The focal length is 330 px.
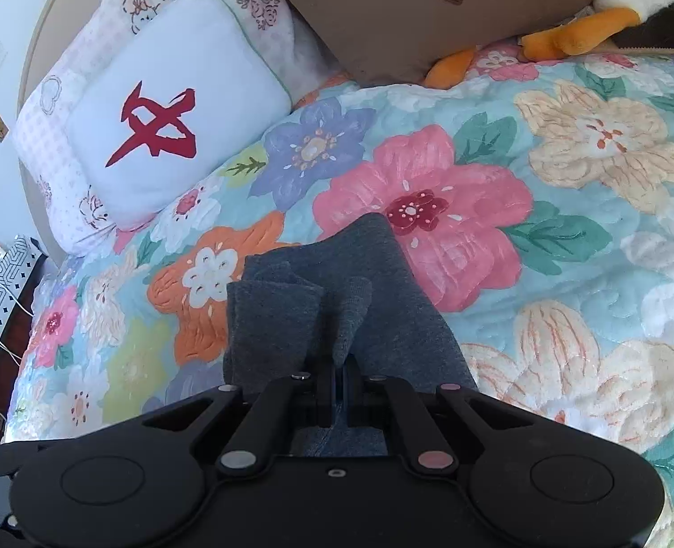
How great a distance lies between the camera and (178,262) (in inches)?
11.72

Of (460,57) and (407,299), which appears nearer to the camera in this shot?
(407,299)

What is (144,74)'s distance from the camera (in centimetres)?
32.0

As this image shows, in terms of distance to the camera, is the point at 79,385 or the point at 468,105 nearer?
the point at 468,105

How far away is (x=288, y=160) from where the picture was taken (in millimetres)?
338

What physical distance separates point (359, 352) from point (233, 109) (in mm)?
352

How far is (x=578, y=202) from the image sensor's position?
0.582ft

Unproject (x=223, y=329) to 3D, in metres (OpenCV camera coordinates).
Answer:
(-0.086, 0.042, 0.241)

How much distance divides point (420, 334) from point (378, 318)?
0.93 inches

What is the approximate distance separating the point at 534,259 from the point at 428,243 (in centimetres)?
7.0

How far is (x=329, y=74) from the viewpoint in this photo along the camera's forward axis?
429 mm

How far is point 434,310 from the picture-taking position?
16.2cm

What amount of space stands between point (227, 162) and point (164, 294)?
7.86 inches

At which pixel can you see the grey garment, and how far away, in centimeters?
(398, 327), 16.2 centimeters

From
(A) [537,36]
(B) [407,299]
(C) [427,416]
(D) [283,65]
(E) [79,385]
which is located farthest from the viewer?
(D) [283,65]

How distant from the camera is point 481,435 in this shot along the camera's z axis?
0.060 metres

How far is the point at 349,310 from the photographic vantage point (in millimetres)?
152

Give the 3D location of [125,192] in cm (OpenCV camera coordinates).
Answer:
(-31.2, -12.3, 41.1)

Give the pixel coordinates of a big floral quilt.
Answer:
(563, 165)
